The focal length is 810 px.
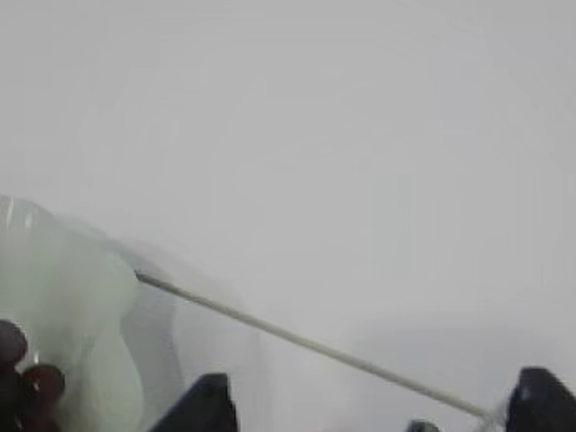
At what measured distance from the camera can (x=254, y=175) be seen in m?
0.476

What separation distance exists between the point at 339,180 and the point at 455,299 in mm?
105

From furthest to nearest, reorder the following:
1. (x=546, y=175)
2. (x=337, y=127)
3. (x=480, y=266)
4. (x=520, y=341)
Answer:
1. (x=337, y=127)
2. (x=546, y=175)
3. (x=480, y=266)
4. (x=520, y=341)

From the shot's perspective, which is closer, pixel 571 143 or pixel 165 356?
pixel 165 356

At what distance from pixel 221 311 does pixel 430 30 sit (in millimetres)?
263

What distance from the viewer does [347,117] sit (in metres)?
0.505

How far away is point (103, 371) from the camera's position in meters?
0.352

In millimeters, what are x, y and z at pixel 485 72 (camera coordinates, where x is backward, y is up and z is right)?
(-523, 94, 129)

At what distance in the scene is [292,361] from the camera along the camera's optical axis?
1.275 ft

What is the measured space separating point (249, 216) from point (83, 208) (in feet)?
0.307

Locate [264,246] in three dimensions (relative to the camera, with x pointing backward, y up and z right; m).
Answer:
(-0.439, -0.016, -0.012)

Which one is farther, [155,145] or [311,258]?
[155,145]

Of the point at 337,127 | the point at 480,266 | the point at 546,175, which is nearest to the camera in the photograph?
the point at 480,266

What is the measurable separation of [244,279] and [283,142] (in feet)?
0.347

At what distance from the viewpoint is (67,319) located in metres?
0.390

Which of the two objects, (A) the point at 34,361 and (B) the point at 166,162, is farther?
(B) the point at 166,162

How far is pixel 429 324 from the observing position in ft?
1.294

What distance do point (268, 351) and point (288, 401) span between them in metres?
0.029

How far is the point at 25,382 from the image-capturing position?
34.5cm

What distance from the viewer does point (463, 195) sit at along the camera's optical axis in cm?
45.1

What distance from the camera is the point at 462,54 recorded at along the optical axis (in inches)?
21.19

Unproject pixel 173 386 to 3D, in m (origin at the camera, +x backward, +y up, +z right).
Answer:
(-0.386, -0.079, -0.053)

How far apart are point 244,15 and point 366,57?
100 millimetres
